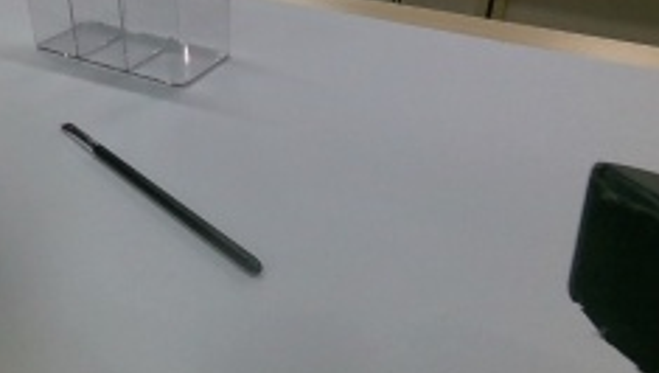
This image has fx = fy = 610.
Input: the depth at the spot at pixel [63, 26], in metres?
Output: Close to 0.36 m.
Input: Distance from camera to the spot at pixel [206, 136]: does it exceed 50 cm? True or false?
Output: False
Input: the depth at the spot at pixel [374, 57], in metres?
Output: It's about 0.40 m away.
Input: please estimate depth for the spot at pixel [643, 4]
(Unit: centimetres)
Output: Its depth is about 140 cm.
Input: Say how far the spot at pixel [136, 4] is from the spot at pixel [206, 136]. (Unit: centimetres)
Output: My estimate is 9 cm.
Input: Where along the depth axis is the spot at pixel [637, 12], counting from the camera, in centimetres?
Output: Roughly 141 cm.
